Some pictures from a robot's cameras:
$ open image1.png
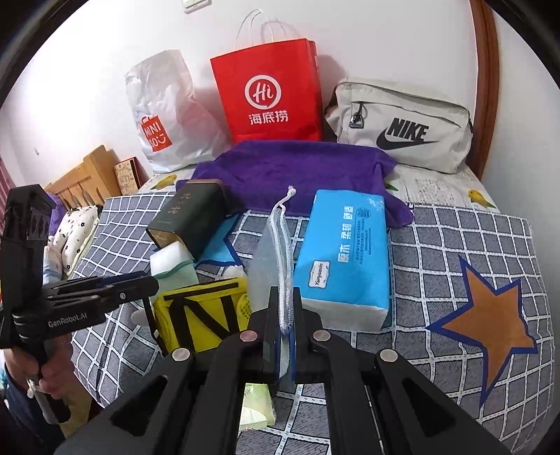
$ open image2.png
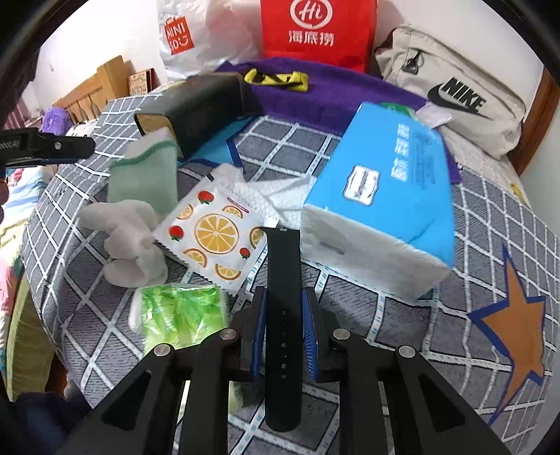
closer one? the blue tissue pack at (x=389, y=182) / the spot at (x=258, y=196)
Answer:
blue tissue pack at (x=389, y=182)
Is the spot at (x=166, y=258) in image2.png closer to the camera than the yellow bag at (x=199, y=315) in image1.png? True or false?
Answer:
true
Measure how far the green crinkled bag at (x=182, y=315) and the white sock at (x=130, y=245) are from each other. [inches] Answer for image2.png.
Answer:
2.5
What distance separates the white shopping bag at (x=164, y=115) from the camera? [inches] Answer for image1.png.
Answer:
15.1
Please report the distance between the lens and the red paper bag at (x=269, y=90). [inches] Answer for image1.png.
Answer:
15.5
